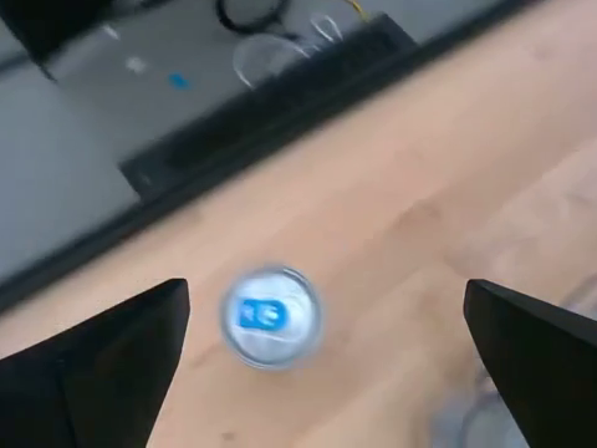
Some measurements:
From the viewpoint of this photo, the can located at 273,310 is 196 millimeters away.
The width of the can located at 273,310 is 49 millimeters.
